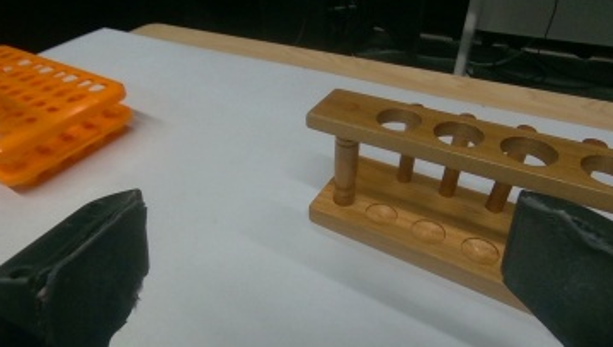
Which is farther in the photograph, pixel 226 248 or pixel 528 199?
pixel 226 248

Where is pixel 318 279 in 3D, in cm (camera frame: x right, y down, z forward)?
(0.7, 6.3, 22.0)

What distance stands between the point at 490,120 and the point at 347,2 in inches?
66.86

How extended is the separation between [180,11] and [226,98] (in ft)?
4.502

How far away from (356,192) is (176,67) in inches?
13.13

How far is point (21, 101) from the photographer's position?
0.317m

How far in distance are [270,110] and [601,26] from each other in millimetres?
1511

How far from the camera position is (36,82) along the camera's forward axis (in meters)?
0.350

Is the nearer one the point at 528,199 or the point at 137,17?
the point at 528,199

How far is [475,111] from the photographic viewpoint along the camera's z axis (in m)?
0.355

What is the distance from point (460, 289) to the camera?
212 mm

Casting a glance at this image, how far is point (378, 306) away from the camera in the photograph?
205mm

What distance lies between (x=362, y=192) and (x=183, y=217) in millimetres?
129

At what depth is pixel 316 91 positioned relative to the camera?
1.323 ft

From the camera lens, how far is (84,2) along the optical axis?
118.2cm

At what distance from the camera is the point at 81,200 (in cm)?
28.3

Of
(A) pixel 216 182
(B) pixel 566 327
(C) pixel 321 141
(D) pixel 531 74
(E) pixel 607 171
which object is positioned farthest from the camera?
(D) pixel 531 74

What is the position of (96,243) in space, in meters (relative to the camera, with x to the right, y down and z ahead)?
(-0.037, 0.012, 0.064)

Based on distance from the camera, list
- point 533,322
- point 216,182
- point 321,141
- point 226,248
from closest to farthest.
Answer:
point 533,322 < point 226,248 < point 216,182 < point 321,141

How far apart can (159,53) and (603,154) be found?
1.662 ft

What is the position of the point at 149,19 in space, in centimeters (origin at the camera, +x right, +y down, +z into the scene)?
(-62.0, -60.5, 144.0)

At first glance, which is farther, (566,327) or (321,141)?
(321,141)

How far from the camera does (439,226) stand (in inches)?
9.04
